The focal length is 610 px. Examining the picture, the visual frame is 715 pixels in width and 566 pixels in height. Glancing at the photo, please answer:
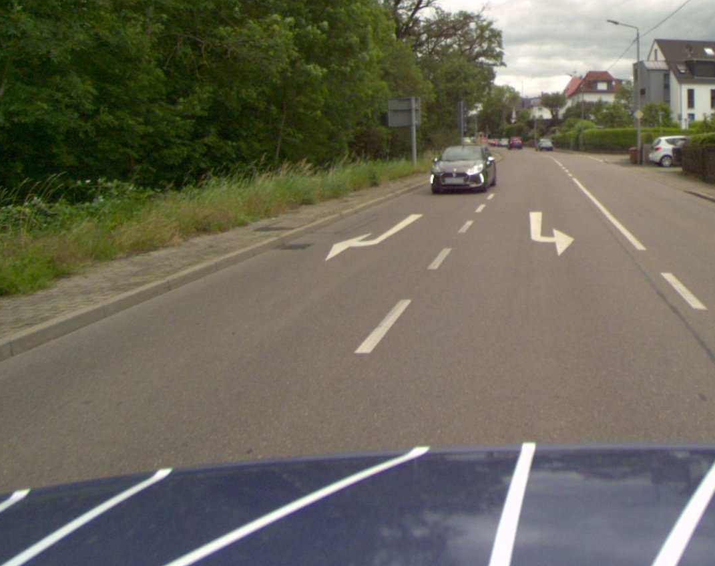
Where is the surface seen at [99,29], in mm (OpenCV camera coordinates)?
(-5918, -6056, 15711)

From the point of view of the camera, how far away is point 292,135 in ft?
81.1

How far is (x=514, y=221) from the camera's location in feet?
40.0

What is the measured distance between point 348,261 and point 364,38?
596 inches

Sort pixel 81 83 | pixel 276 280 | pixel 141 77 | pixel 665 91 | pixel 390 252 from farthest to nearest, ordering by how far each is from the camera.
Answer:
pixel 665 91 → pixel 141 77 → pixel 81 83 → pixel 390 252 → pixel 276 280

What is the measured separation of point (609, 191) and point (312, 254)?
11.0 metres

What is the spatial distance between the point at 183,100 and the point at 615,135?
45016 mm

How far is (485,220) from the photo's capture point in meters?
12.7

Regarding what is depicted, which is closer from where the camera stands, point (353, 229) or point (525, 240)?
point (525, 240)

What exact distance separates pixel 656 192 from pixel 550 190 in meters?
3.46

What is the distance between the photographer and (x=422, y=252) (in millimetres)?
9618

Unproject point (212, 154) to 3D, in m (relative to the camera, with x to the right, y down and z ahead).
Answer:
(-4.22, -4.01, 20.27)

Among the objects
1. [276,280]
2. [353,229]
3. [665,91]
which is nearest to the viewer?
[276,280]

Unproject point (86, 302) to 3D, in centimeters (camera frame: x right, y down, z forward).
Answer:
(-268, 10, 768)

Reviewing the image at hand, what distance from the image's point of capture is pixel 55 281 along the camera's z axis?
8.17 m

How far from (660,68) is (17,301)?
70.2m

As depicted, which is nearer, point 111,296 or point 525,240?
point 111,296

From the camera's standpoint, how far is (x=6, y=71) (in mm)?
14569

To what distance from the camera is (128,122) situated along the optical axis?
15.6m

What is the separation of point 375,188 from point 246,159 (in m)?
4.46

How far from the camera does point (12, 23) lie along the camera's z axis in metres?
13.1

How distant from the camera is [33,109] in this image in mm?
14689

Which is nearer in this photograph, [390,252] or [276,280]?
[276,280]
